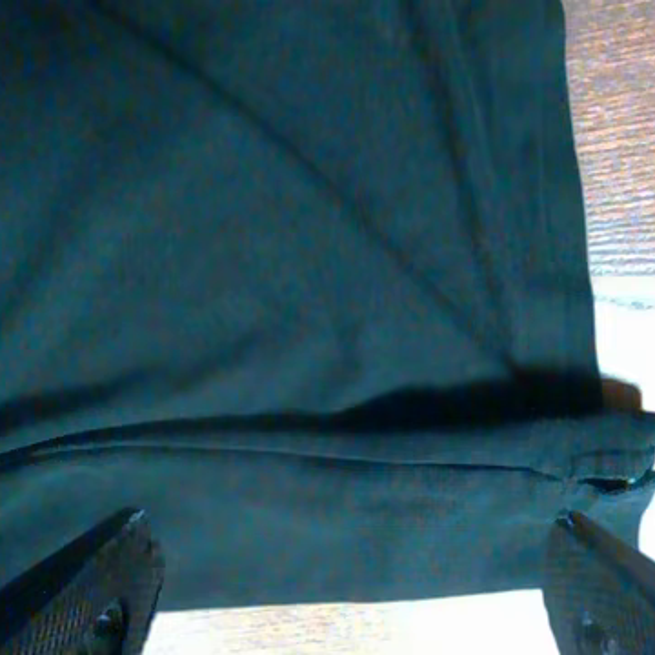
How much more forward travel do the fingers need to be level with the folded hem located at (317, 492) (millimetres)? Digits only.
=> 123
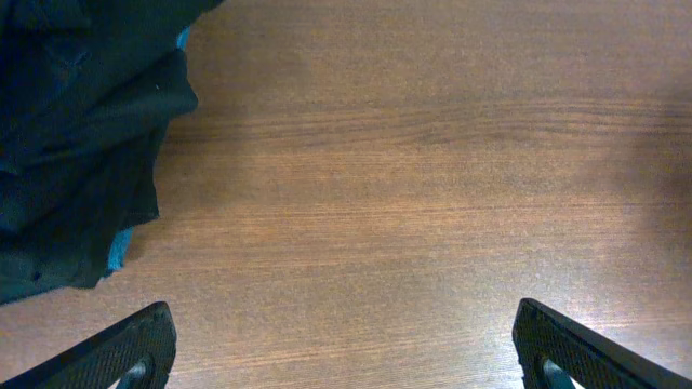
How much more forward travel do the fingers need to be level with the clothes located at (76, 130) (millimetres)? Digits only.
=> 108
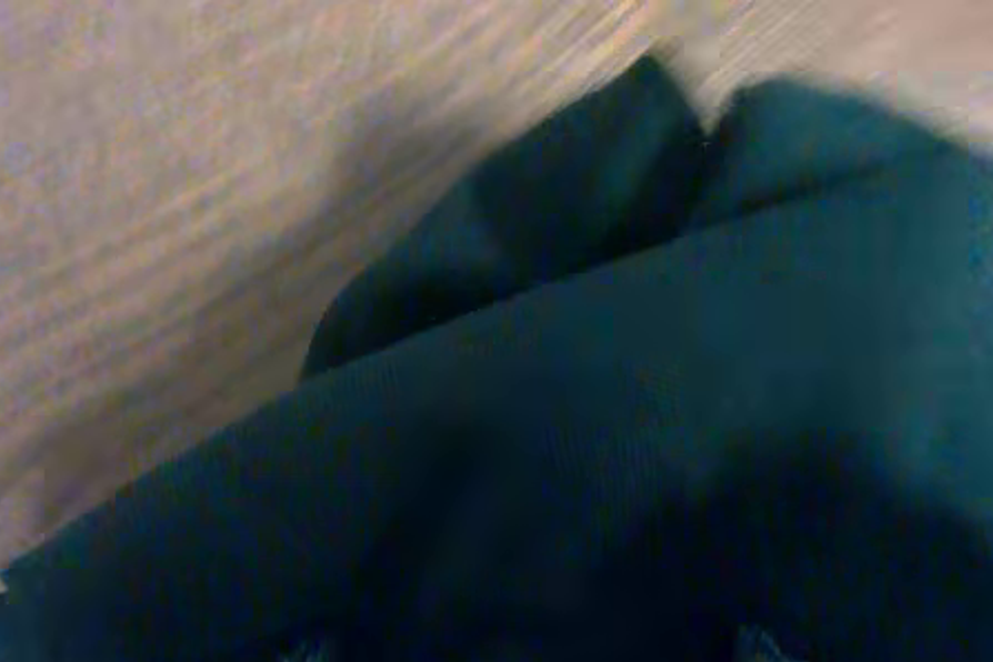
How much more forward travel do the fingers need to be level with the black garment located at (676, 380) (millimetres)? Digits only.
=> 40
